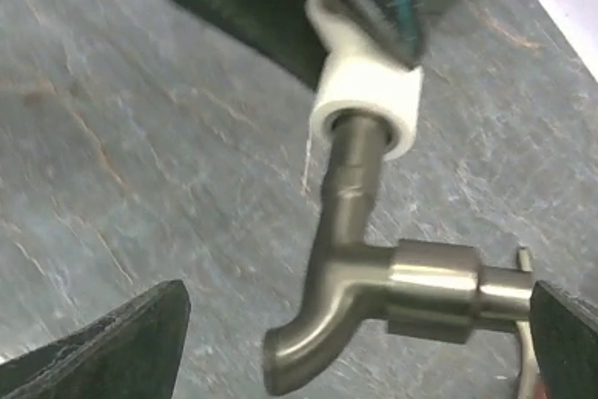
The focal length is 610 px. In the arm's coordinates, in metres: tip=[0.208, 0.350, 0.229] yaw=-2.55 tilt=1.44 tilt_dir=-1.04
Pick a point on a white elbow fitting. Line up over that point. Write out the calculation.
White elbow fitting: at (362, 79)
Spot straight below the gripper: (316, 334)
Offset right in the picture ≈ 0.006 m
Offset up in the picture ≈ 0.084 m
Picture right, in the arm's axes = (cos(yaw), sin(yaw)) = (cos(-2.55), sin(-2.55)) = (-0.830, -0.558)
Picture up, in the arm's axes = (-sin(yaw), cos(yaw)) = (0.558, -0.830)
Move = offset right × picture right + offset up × picture up = 0.006 × (-0.830, -0.558) + 0.084 × (0.558, -0.830) = (0.042, -0.073) m
Goal = tip + move = (0.208, 0.350) + (0.042, -0.073) = (0.250, 0.277) m
Distance to move = √(0.042² + (-0.073)²) = 0.084 m
Lined up before the move (within 0.02 m)? 0.084 ≥ 0.02, so no
